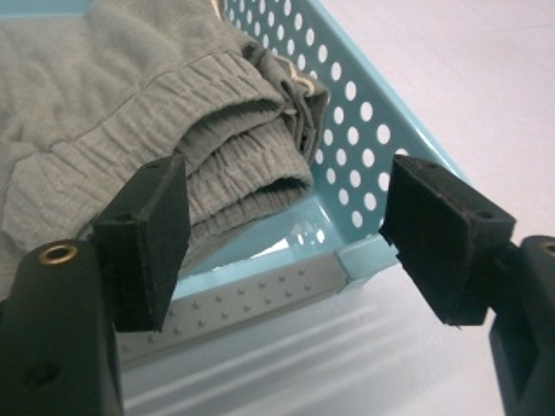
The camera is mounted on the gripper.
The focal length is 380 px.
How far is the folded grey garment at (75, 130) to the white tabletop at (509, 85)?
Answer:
Best guess: 375 mm.
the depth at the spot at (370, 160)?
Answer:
It's roughly 180 mm from the lens.
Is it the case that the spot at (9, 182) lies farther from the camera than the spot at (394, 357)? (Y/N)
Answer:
N
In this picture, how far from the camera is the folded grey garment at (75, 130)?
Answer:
Somewhere near 165 mm.
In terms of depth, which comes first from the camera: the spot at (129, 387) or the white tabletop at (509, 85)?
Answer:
The spot at (129, 387) is closer to the camera.
